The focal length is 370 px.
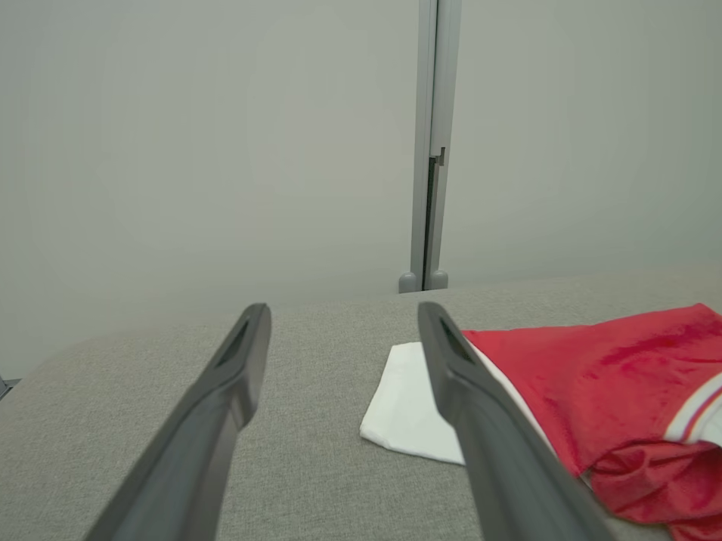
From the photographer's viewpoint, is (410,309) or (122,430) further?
(410,309)

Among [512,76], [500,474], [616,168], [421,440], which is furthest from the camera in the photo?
[616,168]

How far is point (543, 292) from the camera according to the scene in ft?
1.588

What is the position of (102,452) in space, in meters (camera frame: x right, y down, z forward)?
(-0.207, 0.146, 0.279)

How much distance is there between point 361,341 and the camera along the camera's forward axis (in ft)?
1.307

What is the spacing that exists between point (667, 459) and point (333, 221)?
0.638 metres

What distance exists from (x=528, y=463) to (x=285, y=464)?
0.244m

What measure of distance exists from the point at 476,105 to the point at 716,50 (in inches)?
19.67

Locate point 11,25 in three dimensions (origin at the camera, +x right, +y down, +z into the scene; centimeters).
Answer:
(-53.8, -38.0, 54.1)

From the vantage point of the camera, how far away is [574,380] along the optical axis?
264mm

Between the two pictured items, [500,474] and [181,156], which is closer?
[500,474]

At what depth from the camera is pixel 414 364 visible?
33.5 cm

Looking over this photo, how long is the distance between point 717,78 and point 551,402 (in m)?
0.895

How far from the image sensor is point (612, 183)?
0.813 m

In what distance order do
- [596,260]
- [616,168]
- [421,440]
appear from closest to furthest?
1. [421,440]
2. [616,168]
3. [596,260]

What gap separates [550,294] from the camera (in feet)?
1.570

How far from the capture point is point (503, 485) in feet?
0.195

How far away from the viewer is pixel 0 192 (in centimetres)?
63.6

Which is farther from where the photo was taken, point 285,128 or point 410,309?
point 285,128

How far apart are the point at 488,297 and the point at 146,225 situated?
24.93 inches

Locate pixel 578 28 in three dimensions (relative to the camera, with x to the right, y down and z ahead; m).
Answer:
(0.391, -0.436, 0.672)

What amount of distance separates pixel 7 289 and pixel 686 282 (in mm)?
1187

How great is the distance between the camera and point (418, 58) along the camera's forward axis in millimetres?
663
